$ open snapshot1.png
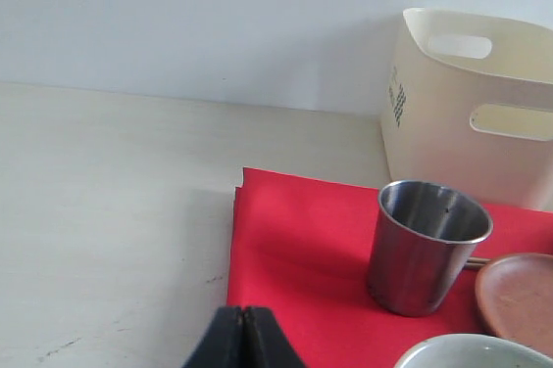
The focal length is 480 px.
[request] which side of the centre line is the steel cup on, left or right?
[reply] right
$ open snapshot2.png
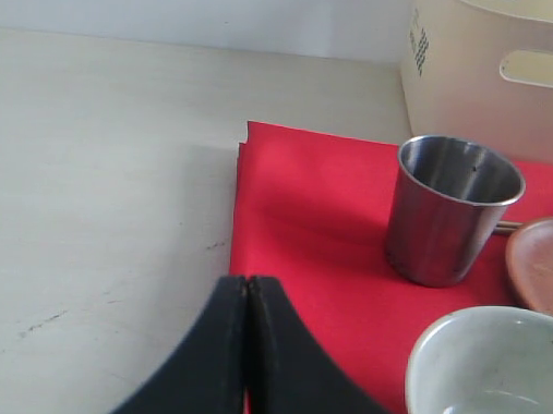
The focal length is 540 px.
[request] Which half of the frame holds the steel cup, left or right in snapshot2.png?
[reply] right
